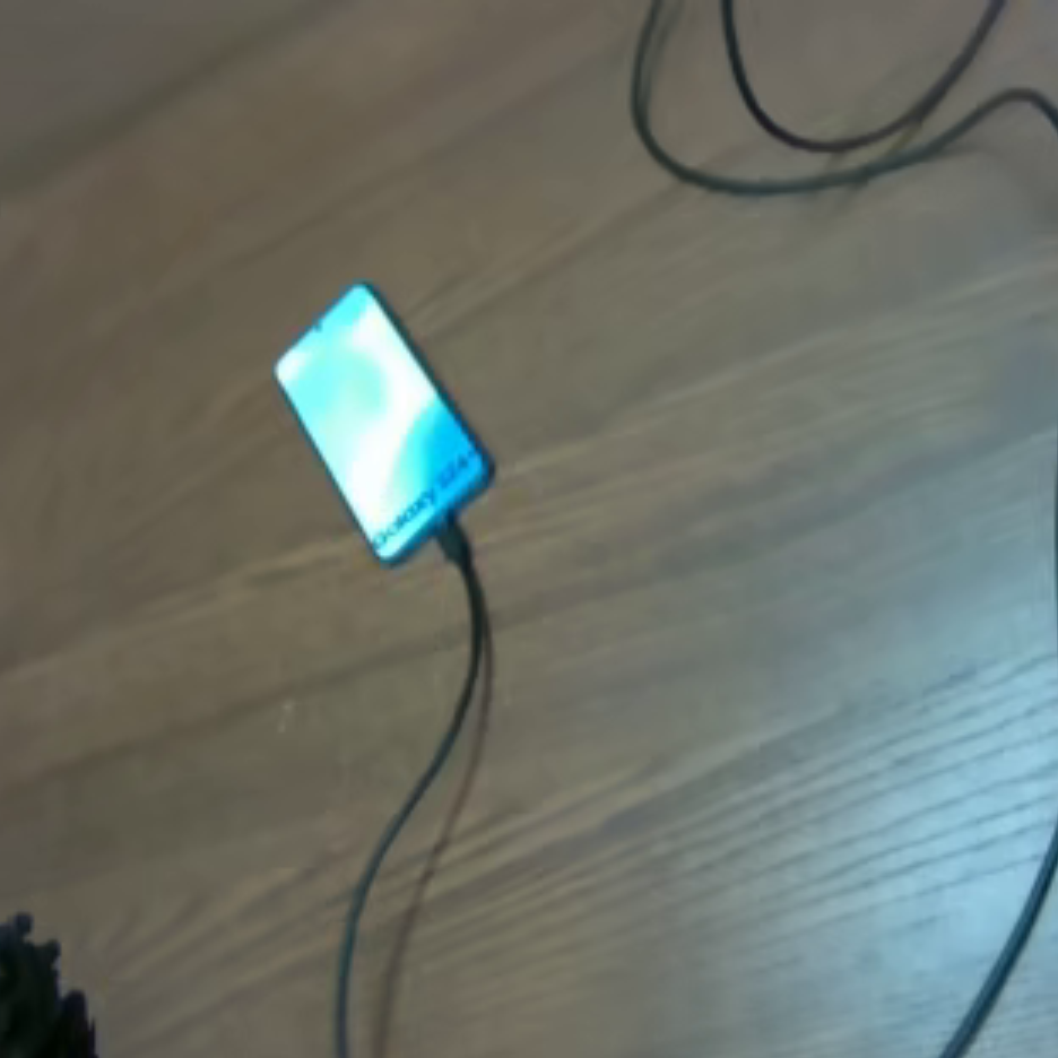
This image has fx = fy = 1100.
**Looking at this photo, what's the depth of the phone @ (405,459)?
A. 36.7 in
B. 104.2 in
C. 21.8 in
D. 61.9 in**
C.

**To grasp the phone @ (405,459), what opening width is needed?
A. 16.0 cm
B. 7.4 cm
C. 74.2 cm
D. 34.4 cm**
B.

